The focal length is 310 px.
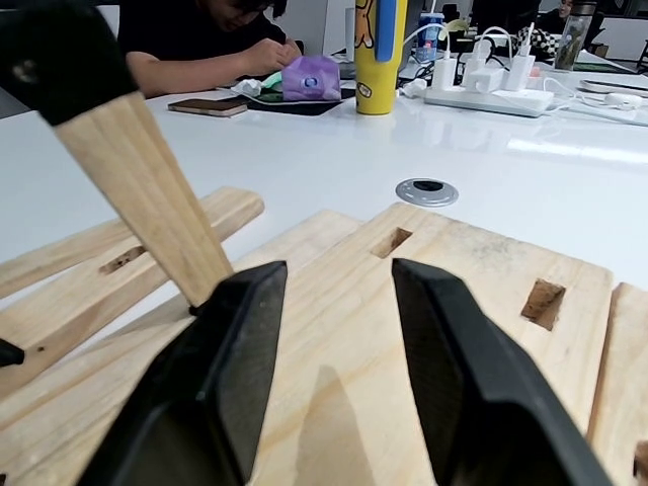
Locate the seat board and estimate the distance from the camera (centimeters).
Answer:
(498, 285), 15.8 centimeters

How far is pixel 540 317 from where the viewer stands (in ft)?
0.53

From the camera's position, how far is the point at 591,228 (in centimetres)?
24.3

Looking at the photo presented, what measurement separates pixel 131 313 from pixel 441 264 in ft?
0.58

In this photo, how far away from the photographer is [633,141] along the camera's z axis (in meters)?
0.42

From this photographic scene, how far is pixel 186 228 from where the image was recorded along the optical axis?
0.403ft

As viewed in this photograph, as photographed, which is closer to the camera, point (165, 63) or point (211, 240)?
point (211, 240)

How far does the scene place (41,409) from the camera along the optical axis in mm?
109

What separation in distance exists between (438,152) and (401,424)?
364 mm

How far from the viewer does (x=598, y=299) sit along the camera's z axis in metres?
0.15

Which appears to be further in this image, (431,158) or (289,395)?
(431,158)

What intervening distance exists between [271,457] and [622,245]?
274mm

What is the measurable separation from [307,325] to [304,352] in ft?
0.05

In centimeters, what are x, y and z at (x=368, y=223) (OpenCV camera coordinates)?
(2.7, -2.4, 20.9)

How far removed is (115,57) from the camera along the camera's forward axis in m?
0.09

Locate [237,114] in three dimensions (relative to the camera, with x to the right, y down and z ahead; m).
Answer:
(-0.170, -0.268, 0.576)

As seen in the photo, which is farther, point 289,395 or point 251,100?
point 251,100

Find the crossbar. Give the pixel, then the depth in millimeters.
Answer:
[151, 203], 110 millimeters

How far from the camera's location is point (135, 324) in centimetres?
14.1
